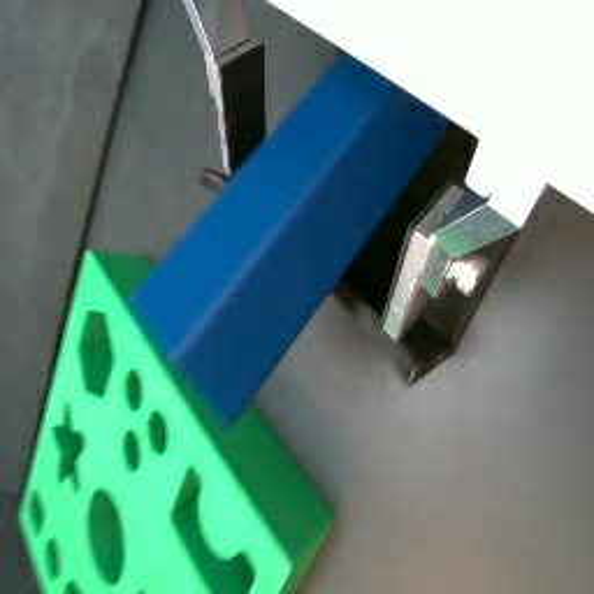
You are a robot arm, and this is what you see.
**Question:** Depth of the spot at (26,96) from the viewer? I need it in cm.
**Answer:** 32.1 cm from the camera.

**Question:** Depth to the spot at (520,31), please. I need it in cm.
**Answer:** The camera is 5.7 cm from the spot at (520,31).

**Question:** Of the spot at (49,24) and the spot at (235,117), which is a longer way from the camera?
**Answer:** The spot at (49,24) is deeper.

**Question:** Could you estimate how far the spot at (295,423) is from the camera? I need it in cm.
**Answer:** I'd estimate 23.3 cm.

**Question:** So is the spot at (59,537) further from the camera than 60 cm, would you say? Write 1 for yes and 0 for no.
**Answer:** 0

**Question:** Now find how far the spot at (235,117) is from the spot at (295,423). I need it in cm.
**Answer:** 14.6 cm or so.

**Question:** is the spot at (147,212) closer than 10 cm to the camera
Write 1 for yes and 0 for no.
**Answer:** 0

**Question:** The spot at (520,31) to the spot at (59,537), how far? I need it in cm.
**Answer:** About 38.7 cm, straight-line.

